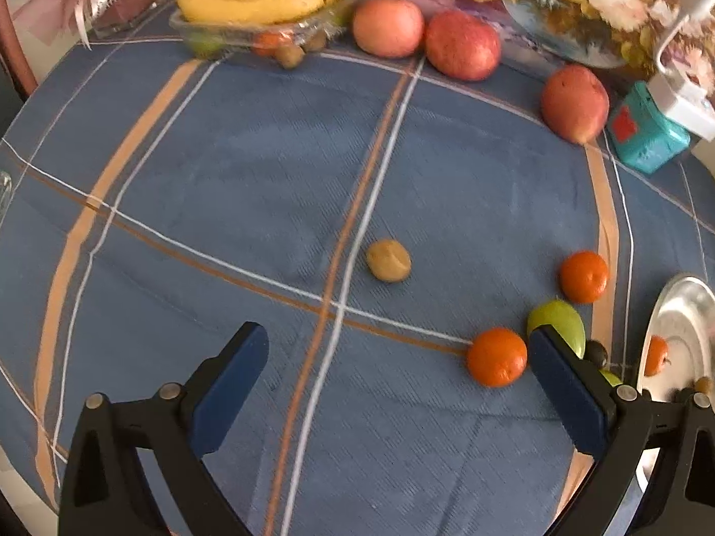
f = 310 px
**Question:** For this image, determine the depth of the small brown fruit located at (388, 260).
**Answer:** 7.2in

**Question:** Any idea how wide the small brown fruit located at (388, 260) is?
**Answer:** 1.2in

